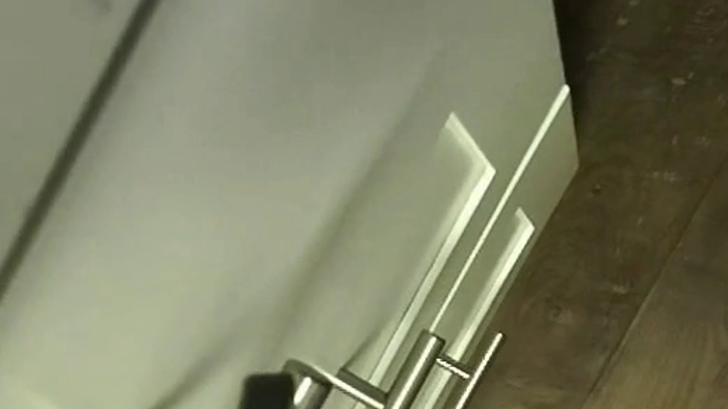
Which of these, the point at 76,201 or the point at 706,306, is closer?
the point at 76,201

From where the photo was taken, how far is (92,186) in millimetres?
167

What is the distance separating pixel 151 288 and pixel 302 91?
2.18 inches

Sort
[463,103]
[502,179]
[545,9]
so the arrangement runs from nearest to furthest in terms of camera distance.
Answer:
1. [463,103]
2. [545,9]
3. [502,179]

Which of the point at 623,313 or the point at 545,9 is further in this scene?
the point at 623,313

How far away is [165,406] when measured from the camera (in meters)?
0.251

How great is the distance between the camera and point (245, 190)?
0.228 metres

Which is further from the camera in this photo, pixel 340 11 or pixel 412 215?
pixel 412 215

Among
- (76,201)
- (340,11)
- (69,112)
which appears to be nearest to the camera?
(69,112)

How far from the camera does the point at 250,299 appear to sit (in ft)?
0.889

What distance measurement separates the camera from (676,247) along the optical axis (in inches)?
38.68

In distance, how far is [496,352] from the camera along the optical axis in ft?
3.313

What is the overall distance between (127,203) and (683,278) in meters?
0.872

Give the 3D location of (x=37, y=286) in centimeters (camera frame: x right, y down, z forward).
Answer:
(-5.2, 1.3, 16.4)

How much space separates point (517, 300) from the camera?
1013mm

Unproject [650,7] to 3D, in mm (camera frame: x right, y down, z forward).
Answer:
(280, -190, 1021)

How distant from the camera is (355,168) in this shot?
0.300 m

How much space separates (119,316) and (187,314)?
35 millimetres

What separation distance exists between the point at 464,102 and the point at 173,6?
242mm

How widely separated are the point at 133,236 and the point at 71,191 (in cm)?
2.8

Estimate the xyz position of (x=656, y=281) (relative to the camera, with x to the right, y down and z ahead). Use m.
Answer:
(0.283, 0.075, 0.983)

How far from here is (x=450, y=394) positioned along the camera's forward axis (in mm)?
806
